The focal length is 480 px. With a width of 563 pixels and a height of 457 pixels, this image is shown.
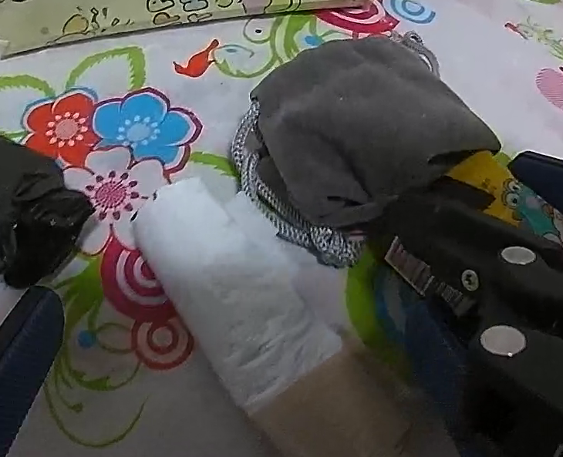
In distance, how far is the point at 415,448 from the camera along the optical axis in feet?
0.38

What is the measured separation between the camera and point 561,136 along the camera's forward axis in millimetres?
199

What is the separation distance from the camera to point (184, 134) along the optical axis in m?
0.17

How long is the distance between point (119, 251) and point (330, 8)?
174 mm

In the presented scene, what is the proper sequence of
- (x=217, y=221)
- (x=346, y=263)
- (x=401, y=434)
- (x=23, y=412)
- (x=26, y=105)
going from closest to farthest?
1. (x=23, y=412)
2. (x=401, y=434)
3. (x=217, y=221)
4. (x=346, y=263)
5. (x=26, y=105)

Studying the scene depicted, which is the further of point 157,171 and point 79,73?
point 79,73

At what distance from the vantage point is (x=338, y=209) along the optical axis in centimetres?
13.8

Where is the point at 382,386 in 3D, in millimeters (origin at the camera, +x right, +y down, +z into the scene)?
(28, 44, 125)

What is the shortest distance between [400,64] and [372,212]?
0.167ft

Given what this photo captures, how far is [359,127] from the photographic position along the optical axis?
132 millimetres

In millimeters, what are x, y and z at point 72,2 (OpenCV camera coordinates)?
(-87, -94, 169)

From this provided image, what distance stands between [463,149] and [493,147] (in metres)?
0.02

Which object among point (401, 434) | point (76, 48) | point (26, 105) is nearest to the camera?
point (401, 434)

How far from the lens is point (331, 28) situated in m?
0.22

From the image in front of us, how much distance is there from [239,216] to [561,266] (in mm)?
97

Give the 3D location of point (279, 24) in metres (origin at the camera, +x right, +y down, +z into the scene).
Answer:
(0.000, -0.100, 0.218)

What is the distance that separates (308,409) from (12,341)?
0.220ft

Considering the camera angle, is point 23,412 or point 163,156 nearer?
point 23,412

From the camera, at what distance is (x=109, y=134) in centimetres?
16.3

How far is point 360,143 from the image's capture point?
13.2 cm

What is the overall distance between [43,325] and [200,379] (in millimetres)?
43

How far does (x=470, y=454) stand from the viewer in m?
0.06

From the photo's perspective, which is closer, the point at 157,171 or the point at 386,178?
the point at 386,178
